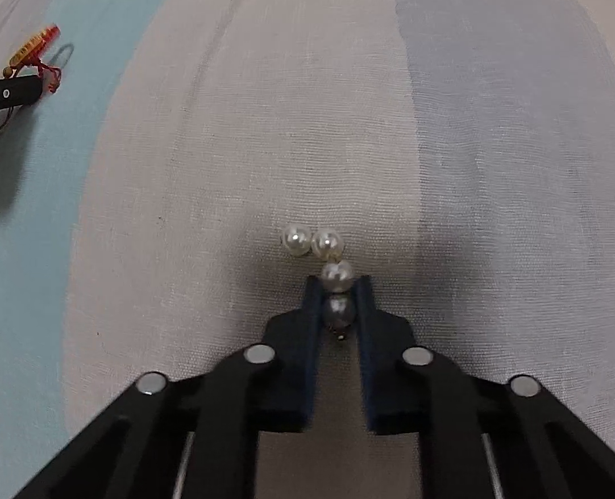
Which is farther from the spot the photo was taken from, pixel (81, 4) or pixel (46, 150)?
Answer: Given pixel (81, 4) and pixel (46, 150), the farther one from the lens is pixel (81, 4).
Could you estimate how far pixel (65, 354) is from the camera? No need to be exact.
Answer: Looking through the camera, pixel (65, 354) is about 0.13 meters away.
If I'm looking through this camera, how far away is pixel (185, 171)? No need to be exact.
Answer: Pixel (185, 171) sits 0.14 meters from the camera.
